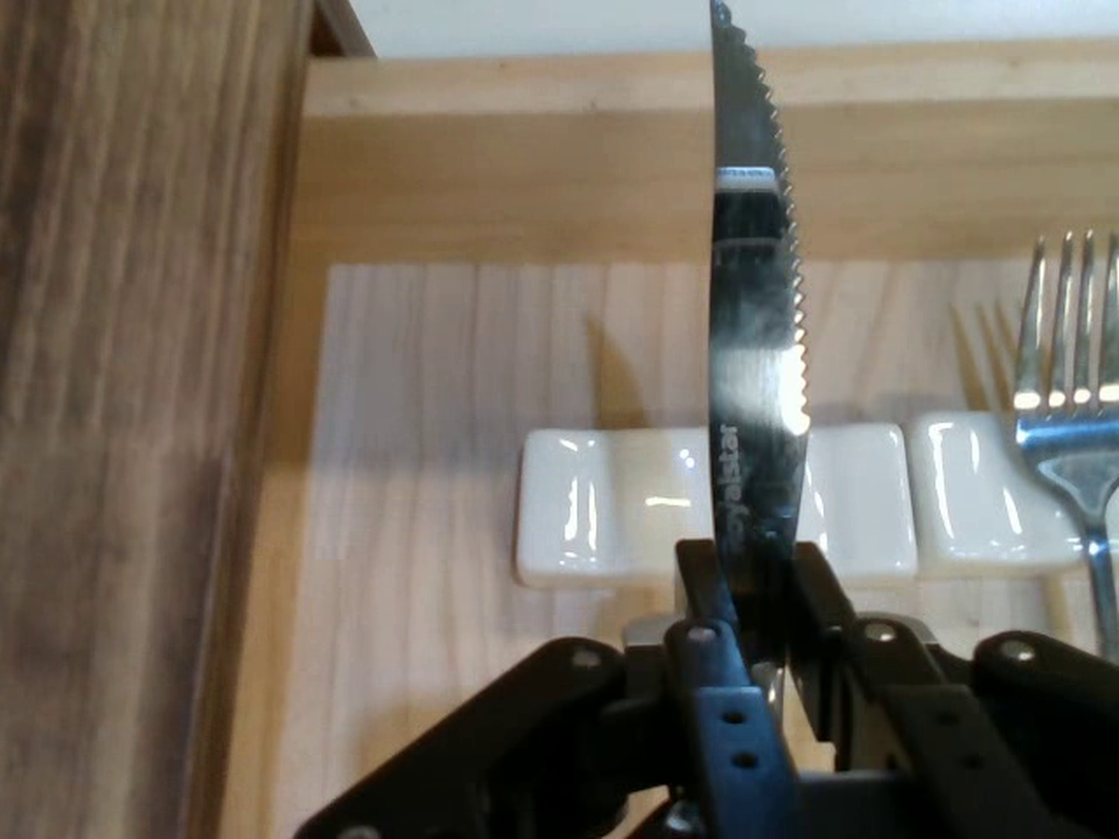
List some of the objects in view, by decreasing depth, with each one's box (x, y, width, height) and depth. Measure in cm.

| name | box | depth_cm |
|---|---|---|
| white ceramic cutlery rest | [516, 413, 565, 174] | 27.9 |
| silver fork | [1014, 231, 105, 431] | 27.2 |

